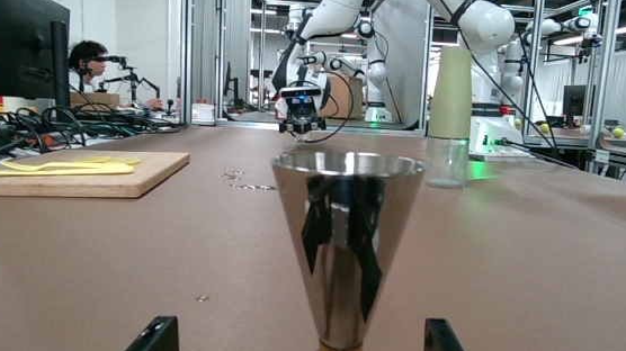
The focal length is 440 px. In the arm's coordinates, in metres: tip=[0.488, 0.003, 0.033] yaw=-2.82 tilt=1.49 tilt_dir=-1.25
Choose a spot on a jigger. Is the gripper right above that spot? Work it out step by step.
Jigger: pixel (345, 199)
Spot straight below the gripper: (302, 327)
Error right in the picture ≈ 0.012 m
Error up in the picture ≈ -0.038 m, ignoring height (the point only appears above the landing spot because of the viewpoint)
Picture right, in the arm's axes = (cos(yaw), sin(yaw)) = (cos(-2.82), sin(-2.82)) = (-0.949, -0.316)
Picture up, in the arm's axes = (-sin(yaw), cos(yaw)) = (0.316, -0.949)
Move = error right * picture right + error up * picture up = 0.012 * (-0.949, -0.316) + (-0.038) * (0.316, -0.949) = (-0.023, 0.032) m
Target = tip + move = (0.488, 0.003) + (-0.023, 0.032) = (0.465, 0.035) m
Distance to move = sqrt((-0.023)^2 + 0.032^2) = 0.039 m
Lined up (within 0.02 m)? 0.039 >= 0.02, so no
